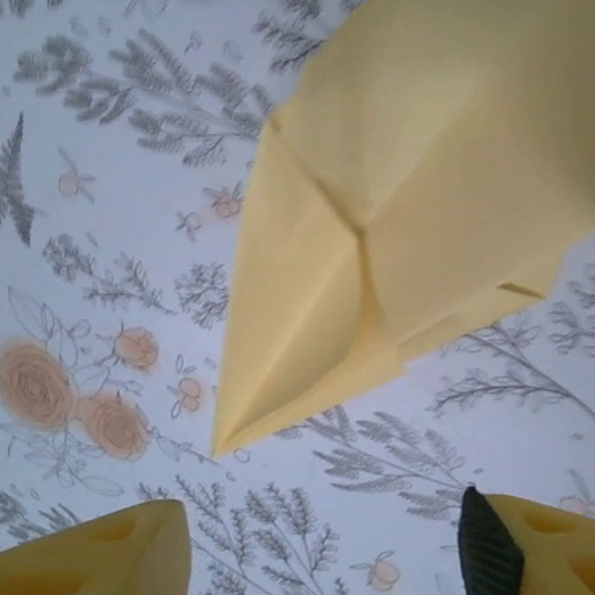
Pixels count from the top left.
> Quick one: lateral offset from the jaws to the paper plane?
40 millimetres right
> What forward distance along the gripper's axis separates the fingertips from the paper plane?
roughly 92 millimetres
